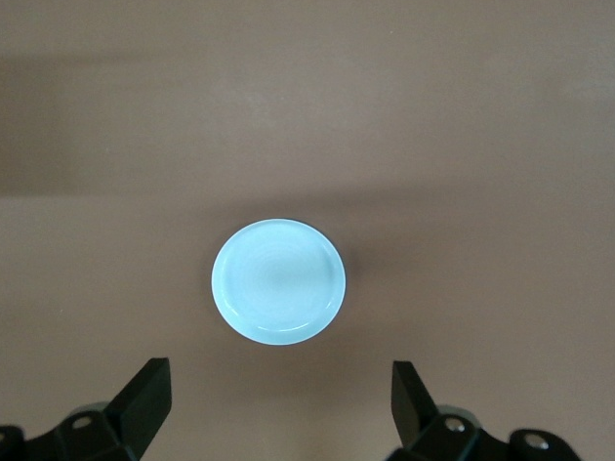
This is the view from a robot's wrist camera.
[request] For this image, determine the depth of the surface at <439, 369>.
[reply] 58.1 cm
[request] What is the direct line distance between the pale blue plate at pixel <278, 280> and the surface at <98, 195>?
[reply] 27.2 cm
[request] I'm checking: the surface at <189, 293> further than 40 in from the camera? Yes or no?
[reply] no
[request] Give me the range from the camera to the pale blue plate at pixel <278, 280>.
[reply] 54.1 cm
